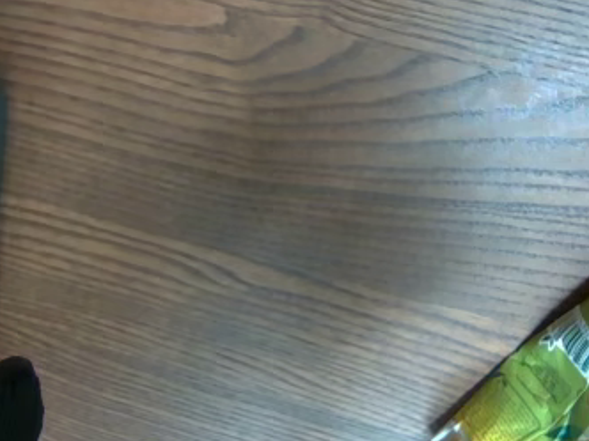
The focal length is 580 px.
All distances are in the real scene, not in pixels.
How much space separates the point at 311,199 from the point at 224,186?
46 millimetres

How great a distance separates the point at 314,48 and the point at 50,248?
181 millimetres

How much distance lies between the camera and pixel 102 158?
0.31 meters

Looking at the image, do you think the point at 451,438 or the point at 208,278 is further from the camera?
the point at 208,278

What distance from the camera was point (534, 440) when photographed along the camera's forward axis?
0.26m

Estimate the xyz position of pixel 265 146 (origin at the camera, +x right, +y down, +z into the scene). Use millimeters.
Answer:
(-15, -39, 296)

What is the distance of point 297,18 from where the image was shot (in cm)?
28.3

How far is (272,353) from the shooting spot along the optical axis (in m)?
0.32

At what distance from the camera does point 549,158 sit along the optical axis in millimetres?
273

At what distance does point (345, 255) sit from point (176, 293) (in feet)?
0.31

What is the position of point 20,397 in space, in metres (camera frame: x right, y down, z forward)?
(-0.043, 0.028, 0.095)

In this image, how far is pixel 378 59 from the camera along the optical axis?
27.9 centimetres

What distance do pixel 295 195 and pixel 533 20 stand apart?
0.14m

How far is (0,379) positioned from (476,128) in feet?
0.79

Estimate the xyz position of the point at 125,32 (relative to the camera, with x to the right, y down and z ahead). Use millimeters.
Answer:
(-87, -98, 299)

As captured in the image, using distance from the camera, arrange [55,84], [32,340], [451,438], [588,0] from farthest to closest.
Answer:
1. [32,340]
2. [55,84]
3. [451,438]
4. [588,0]

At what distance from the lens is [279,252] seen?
0.999ft

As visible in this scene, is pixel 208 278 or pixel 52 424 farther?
pixel 52 424

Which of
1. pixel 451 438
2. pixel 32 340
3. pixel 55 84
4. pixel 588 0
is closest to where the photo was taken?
pixel 588 0

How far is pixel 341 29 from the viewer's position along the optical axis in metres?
0.28

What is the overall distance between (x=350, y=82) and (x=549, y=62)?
0.10 meters

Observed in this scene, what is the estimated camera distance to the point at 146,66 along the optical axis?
300mm

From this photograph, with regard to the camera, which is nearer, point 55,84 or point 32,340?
point 55,84
